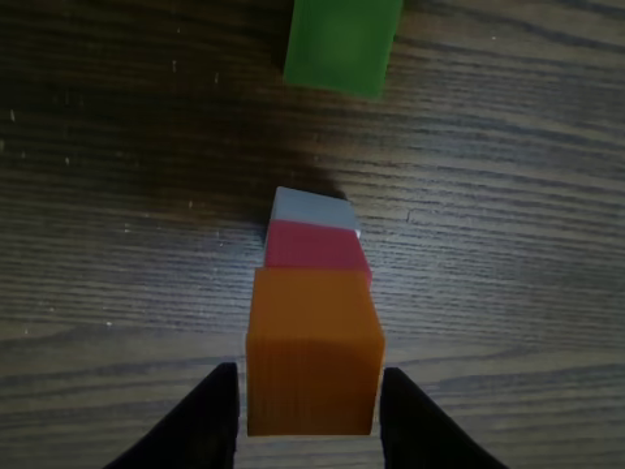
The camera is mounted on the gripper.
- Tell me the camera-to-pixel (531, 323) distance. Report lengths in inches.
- about 6.9 in
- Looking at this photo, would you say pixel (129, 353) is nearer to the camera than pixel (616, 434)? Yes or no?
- yes
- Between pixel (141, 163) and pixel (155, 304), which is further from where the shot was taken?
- pixel (155, 304)
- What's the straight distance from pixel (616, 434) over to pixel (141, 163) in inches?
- about 9.7 in
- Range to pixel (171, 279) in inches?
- about 6.1 in
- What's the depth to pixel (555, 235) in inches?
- about 6.3 in
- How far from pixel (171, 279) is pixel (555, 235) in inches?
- about 5.7 in
